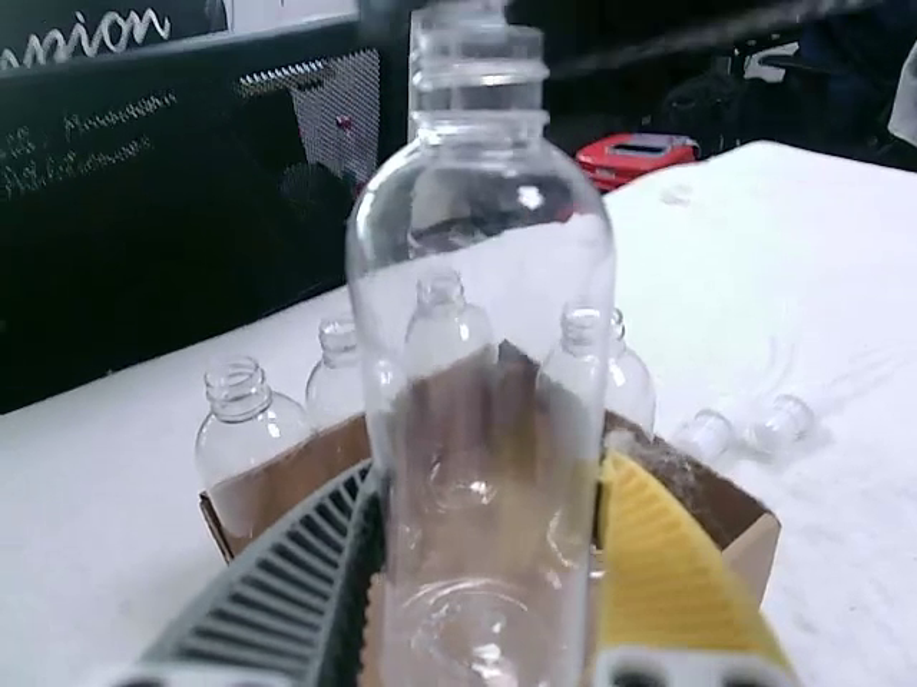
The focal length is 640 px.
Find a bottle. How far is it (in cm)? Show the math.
Pixel: (252, 425)
Edges: (197, 442), (287, 453)
Span in the image = sqrt((287 - 197)^2 + (453 - 442)^2) = 91 px
True span: about 3.0 cm
Depth = focal length * true span / span in the image = 640 * 3.0 / 91 = 21.1 cm
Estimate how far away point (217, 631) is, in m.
0.08
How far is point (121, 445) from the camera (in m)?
0.37
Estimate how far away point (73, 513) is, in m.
0.33
